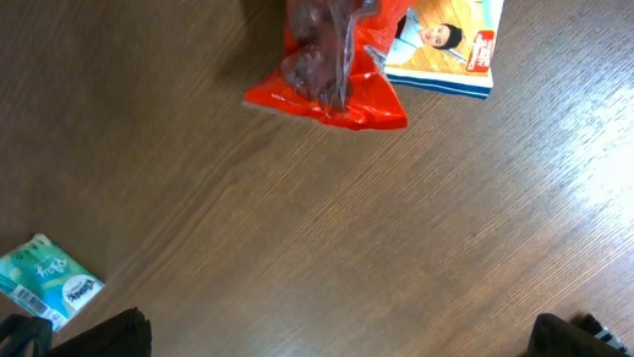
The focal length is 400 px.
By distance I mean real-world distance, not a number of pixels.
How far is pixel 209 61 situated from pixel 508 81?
0.227 metres

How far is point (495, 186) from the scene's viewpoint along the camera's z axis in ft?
1.039

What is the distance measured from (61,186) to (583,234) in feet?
1.489

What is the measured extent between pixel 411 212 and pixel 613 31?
0.644 feet

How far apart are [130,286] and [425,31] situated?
0.347 meters

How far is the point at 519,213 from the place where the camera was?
32.1cm

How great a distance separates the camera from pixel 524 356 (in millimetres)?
366

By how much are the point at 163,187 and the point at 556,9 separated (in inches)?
13.23

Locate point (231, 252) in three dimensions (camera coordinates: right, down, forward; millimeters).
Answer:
(-77, 67, 364)

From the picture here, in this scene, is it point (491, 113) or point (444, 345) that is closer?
point (491, 113)

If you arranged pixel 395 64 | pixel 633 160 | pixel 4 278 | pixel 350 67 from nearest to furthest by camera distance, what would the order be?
pixel 350 67
pixel 395 64
pixel 633 160
pixel 4 278

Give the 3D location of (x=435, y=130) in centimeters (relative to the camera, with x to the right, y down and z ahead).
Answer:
(9.3, -3.8, 30.8)

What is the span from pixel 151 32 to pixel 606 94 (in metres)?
0.346

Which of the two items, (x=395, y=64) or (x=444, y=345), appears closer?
(x=395, y=64)

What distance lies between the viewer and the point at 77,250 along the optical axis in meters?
0.382

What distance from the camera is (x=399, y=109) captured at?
23.1cm

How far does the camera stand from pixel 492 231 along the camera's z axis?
1.081 ft

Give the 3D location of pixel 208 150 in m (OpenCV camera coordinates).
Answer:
(-0.089, -0.023, 0.335)

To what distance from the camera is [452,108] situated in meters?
0.301

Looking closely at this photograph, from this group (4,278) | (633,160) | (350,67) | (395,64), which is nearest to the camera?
(350,67)

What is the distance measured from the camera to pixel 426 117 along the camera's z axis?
30.6 cm

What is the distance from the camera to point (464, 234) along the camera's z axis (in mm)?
333

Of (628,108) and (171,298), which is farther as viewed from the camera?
(171,298)
